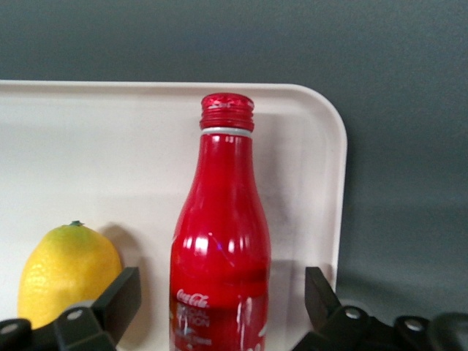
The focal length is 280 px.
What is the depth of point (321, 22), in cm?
17.3
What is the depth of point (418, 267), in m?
0.157
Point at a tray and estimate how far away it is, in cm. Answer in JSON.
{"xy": [101, 155], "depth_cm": 18.9}
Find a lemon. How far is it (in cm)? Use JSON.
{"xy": [74, 263], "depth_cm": 14.5}
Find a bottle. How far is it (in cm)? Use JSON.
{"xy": [220, 251], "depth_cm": 12.8}
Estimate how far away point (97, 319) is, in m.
0.104
